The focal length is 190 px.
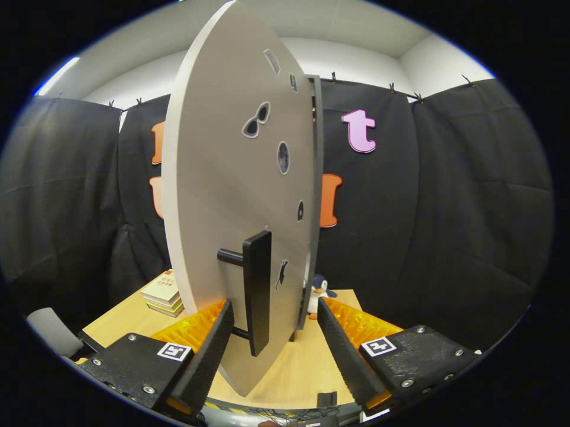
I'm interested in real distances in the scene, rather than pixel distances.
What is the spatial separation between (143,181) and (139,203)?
16.9 cm

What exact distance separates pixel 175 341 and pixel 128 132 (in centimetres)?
152.3

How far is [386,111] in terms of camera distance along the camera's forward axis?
824mm

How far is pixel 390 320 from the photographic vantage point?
982mm

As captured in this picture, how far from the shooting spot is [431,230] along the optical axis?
2.738ft

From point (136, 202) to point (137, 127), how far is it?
61.2 centimetres

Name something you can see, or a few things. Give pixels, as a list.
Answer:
- wooden worktop (295,367)
- cabinet door (230,178)

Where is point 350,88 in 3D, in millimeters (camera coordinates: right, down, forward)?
(383, -808, 824)

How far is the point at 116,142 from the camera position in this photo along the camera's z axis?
902mm

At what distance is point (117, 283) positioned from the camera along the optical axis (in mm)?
907

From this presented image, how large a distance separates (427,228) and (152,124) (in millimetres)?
1780

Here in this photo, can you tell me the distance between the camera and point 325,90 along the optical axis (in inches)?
33.43

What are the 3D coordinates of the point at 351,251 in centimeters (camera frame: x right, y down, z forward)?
(36.0, 23.0, 98.1)

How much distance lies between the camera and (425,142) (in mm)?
791

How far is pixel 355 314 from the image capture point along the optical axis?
110mm
